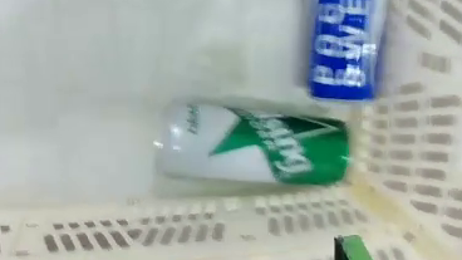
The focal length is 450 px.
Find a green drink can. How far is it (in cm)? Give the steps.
Location: (254, 145)
Edge pixels: (162, 138), (349, 150)
Size in pixels = √((349 − 162)² + (150 − 138)²) = 187 px
Real size ≈ 13.1 cm
Depth = focal length × real size / size in pixels = 450 × 13.1 / 187 = 31.5 cm
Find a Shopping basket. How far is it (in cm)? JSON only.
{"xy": [26, 27], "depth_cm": 29.7}
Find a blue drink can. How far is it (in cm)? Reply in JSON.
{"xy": [348, 20], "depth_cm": 27.9}
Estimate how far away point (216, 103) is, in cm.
33.1
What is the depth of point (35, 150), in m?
0.321
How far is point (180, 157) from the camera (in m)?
0.307
